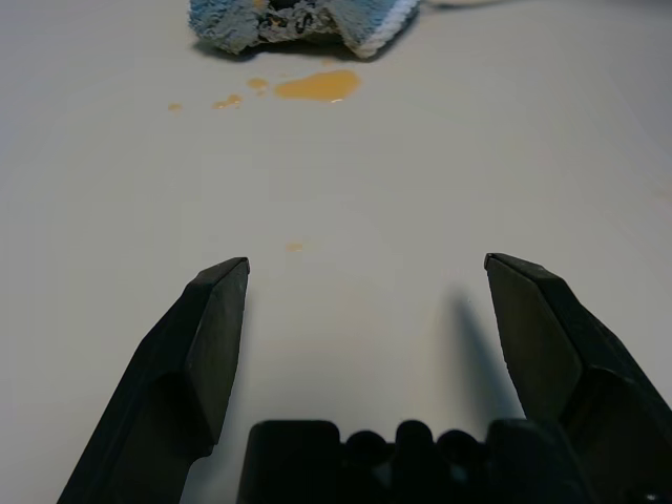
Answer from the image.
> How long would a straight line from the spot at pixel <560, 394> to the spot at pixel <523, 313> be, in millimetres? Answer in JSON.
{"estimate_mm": 24}
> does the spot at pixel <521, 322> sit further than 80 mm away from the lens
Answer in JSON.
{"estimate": true}
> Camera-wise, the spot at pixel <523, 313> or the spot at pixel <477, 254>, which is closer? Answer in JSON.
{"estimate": "spot at pixel <523, 313>"}
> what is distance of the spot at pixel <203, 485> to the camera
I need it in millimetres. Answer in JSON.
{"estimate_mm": 125}
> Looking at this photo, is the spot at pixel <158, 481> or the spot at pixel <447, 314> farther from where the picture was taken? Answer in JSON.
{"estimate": "spot at pixel <447, 314>"}
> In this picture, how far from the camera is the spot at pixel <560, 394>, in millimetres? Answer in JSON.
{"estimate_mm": 85}
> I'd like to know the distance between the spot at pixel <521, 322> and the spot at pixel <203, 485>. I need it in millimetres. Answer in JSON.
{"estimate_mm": 104}
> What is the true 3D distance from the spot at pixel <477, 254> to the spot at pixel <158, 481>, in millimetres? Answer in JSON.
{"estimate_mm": 141}
